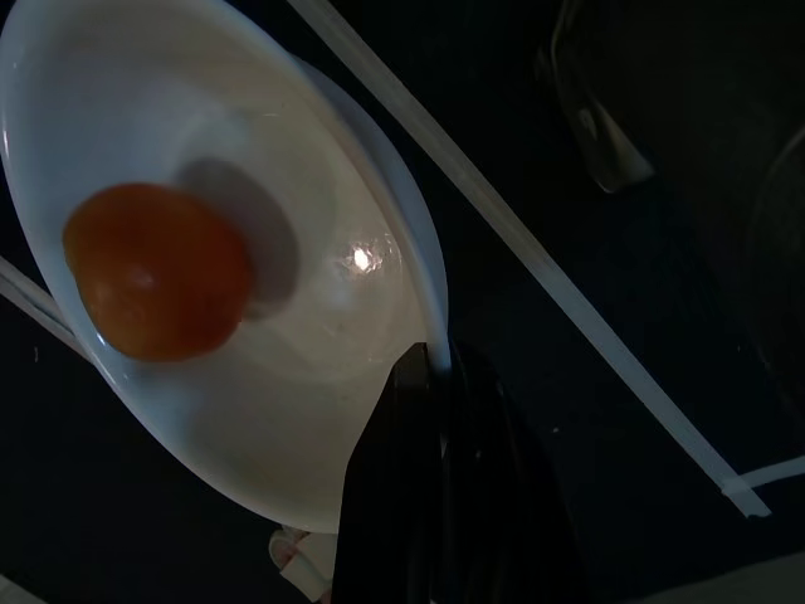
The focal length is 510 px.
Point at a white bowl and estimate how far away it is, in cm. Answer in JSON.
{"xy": [316, 417], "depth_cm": 16.3}
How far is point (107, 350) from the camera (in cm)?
16.2
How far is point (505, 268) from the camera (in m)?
0.343
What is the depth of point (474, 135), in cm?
30.7
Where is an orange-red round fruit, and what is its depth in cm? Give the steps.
Location: (157, 267)
Opposite edges: (129, 183), (197, 355)
Size in pixels = √((197 − 129)² + (355 − 183)²) = 185 px
Real size ≈ 5.3 cm
Distance from the camera = focal length × real size ÷ size in pixels = 510 × 5.3 ÷ 185 = 14.6 cm
